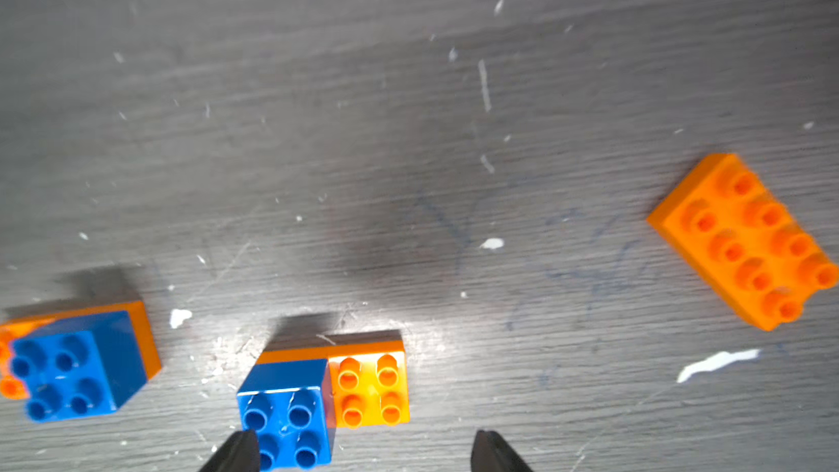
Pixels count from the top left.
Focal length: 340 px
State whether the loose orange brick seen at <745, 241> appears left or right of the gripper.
right
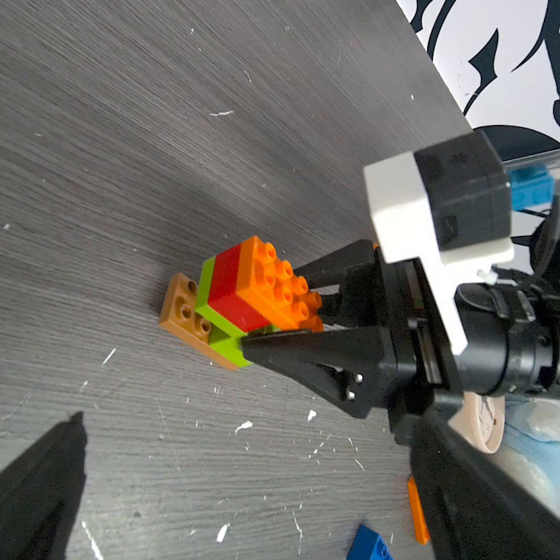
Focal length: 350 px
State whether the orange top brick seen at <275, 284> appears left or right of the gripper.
right
